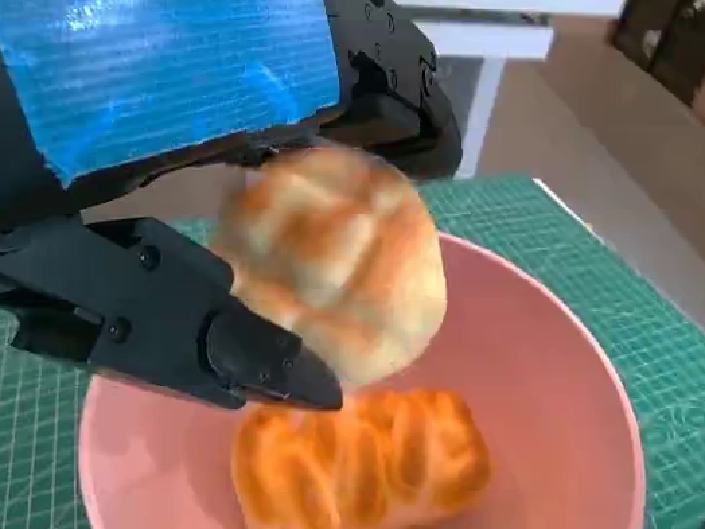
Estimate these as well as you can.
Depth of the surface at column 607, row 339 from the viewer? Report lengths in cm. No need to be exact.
35
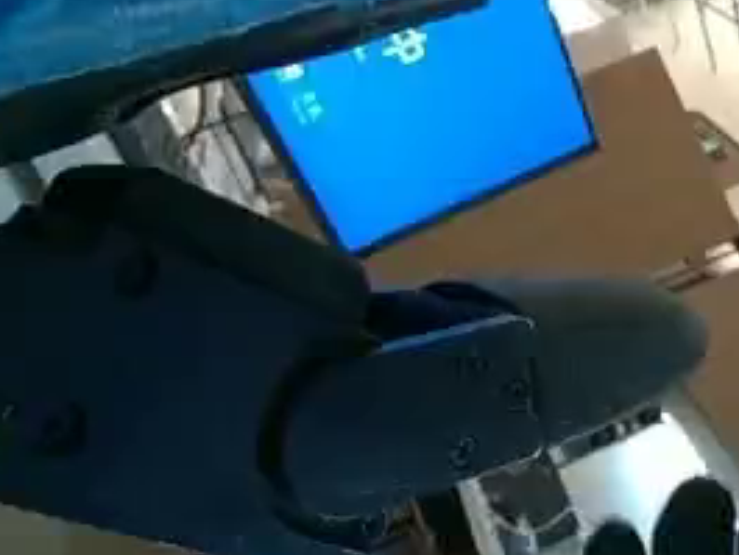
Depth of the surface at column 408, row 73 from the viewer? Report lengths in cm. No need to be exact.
135
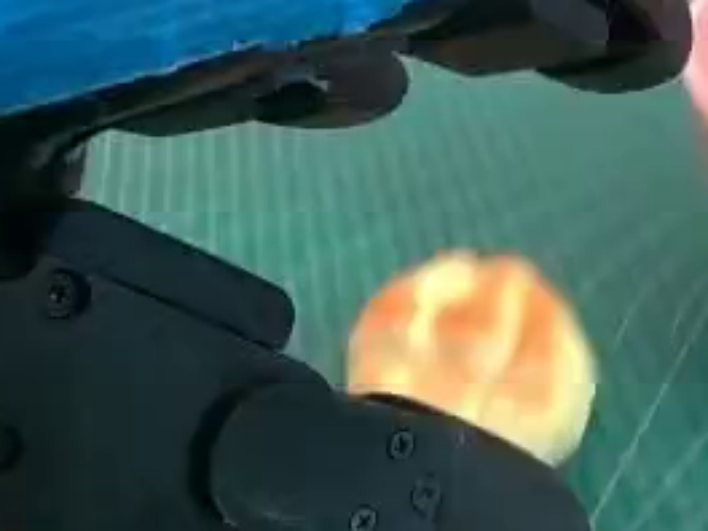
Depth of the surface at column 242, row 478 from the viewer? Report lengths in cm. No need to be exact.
10
